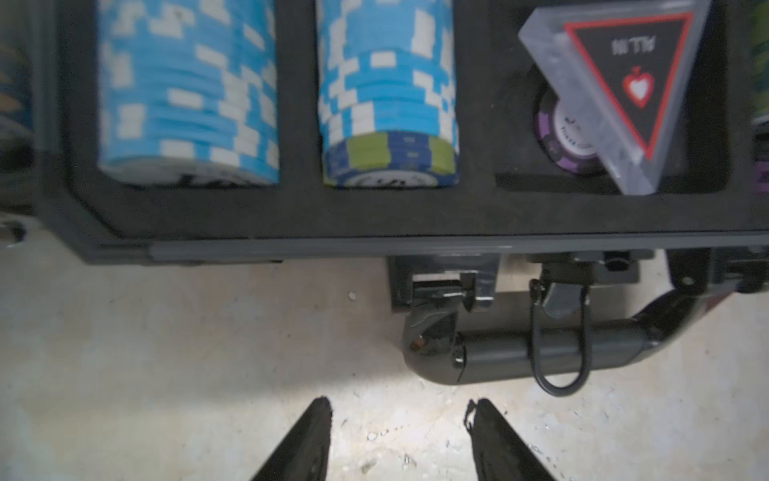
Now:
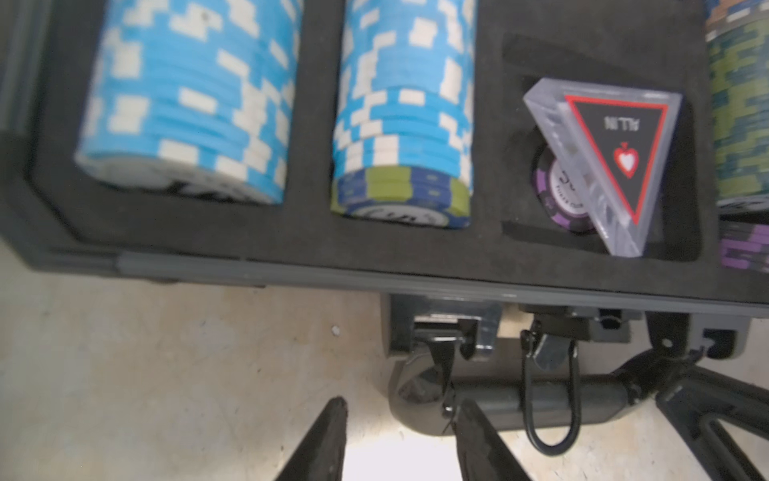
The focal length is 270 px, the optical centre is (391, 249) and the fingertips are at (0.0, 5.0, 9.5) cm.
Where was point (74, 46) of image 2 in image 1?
[80, 61]
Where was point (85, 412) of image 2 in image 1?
[156, 377]
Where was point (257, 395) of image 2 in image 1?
[290, 357]
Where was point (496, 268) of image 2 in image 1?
[491, 222]
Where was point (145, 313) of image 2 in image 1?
[188, 293]
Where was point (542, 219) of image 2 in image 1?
[544, 165]
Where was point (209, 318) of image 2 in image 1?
[241, 292]
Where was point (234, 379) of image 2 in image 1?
[269, 344]
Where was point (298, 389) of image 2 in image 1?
[324, 349]
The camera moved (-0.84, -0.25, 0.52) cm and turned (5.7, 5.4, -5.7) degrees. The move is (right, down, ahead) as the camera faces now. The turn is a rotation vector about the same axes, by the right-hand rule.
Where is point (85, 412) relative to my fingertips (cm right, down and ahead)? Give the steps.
In image 1: (156, 377)
Lens distortion: small
With the camera's turn undone = (156, 377) rotated by (-5.7, -5.4, 5.7) degrees = (77, 397)
Disparity in y = 397 - 412 = -15 px
Pixels from centre = 397 - 249 = 148 px
Depth = (focal length * move down - pixels from centre * move ahead) / disparity = (270 * (-0.25) - 148 * 0.52) / (-15) = (-67.5 - 76.96) / (-15) = -144.46 / (-15) = 9.6 cm
Right of the camera ~ -11.0 cm
Down from the camera ~ 5.4 cm
Offset = (right, down, depth) - fingertips = (-11.0, 5.4, 9.6) - (0.0, 5.0, 9.5) = (-11.0, 0.4, 0.1) cm
Would closing now pinch that exact spot? no
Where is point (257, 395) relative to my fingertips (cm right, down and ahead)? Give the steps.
In image 1: (290, 357)
Lens distortion: small
With the camera's turn undone = (290, 357) rotated by (-5.7, -5.4, 5.7) degrees = (242, 382)
Disparity in x = 242 - 257 = -15 px
Pixels from centre = 242 - 391 = -149 px
Depth = (focal length * move right - pixels from centre * move ahead) / disparity = (270 * (-0.84) - (-149) * 0.52) / (-15) = (-226.8 - (-77.48)) / (-15) = -149.32 / (-15) = 10.0 cm
Right of the camera ~ -5.0 cm
Down from the camera ~ 5.1 cm
Offset = (right, down, depth) - fingertips = (-5.0, 5.1, 10.0) - (0.0, 5.0, 9.5) = (-5.0, 0.1, 0.5) cm
Would closing now pinch that exact spot? no
